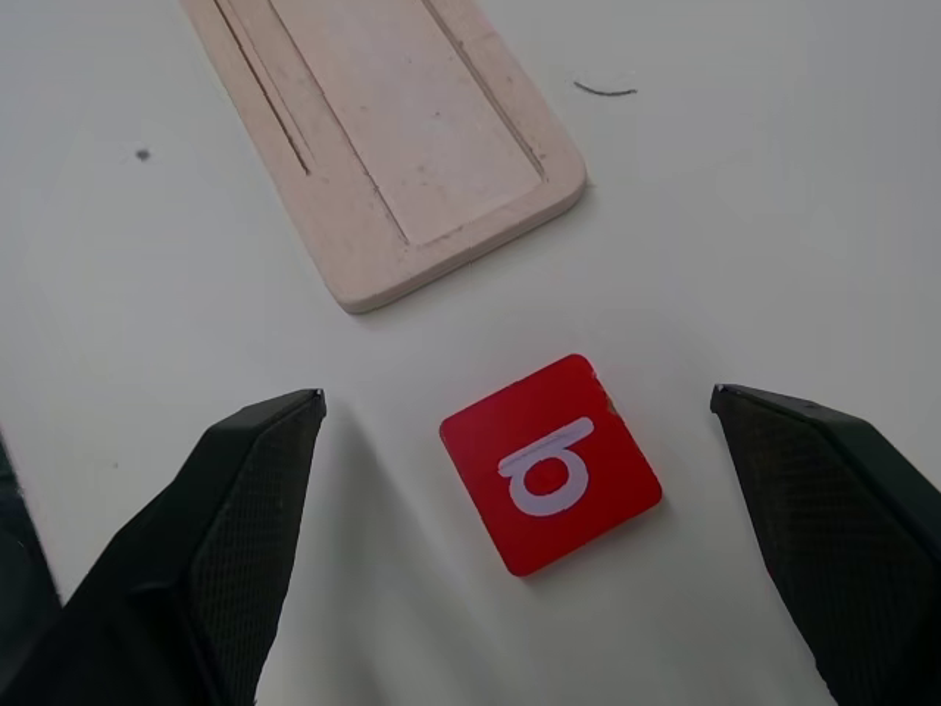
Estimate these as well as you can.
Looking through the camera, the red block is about 4.0 inches away.
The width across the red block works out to 1.2 inches.
